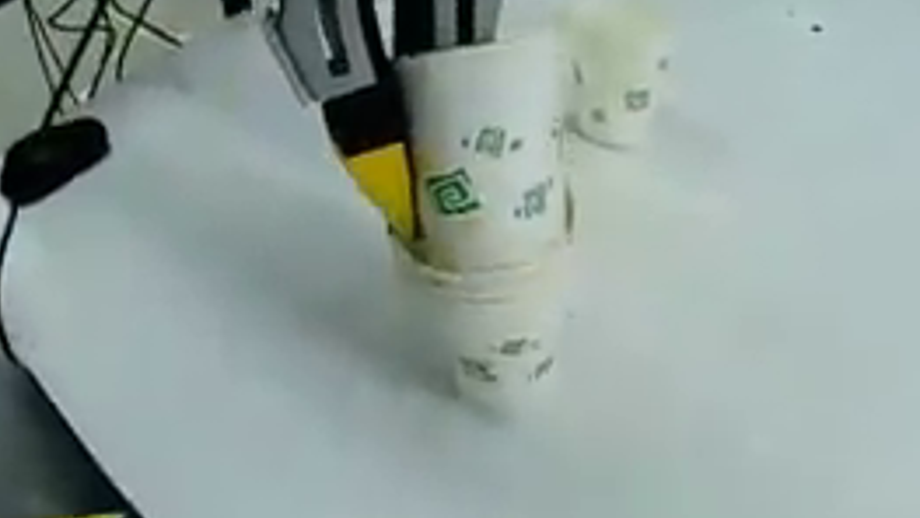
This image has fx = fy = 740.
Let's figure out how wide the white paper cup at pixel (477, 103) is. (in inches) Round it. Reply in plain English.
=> It measures about 2 inches.
